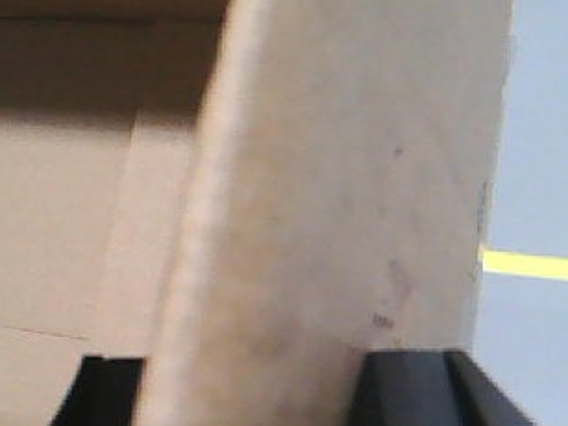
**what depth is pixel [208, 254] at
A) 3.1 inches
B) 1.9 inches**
A

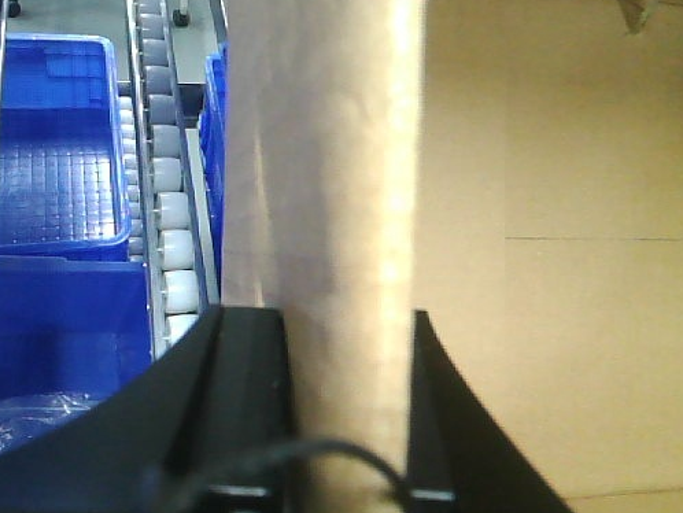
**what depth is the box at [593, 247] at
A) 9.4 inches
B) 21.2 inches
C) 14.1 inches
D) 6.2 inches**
C

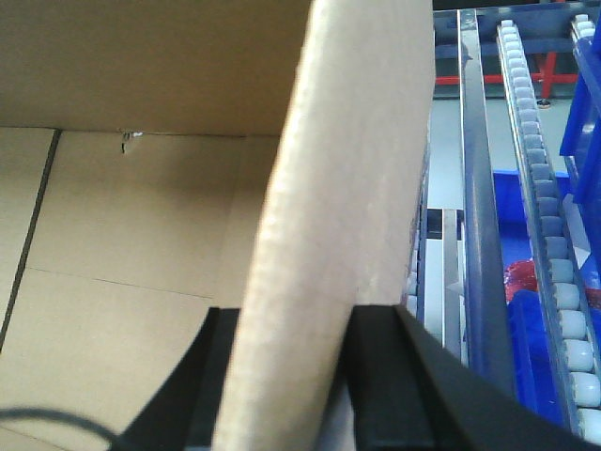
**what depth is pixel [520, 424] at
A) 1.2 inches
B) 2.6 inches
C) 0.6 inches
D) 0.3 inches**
B

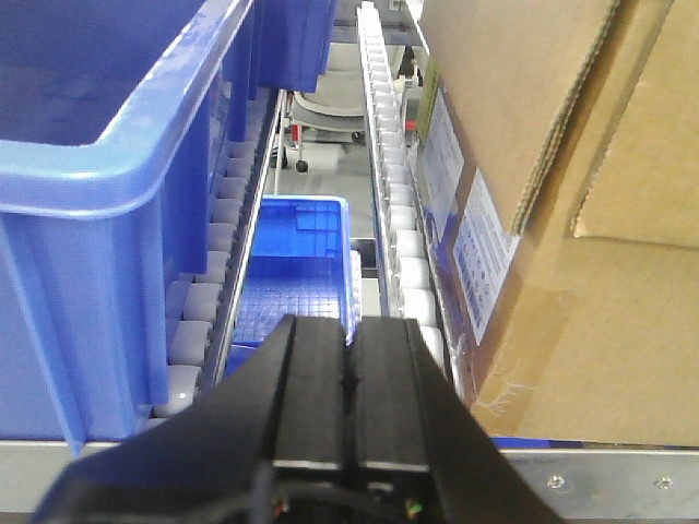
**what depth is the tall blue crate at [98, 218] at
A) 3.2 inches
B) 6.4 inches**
B

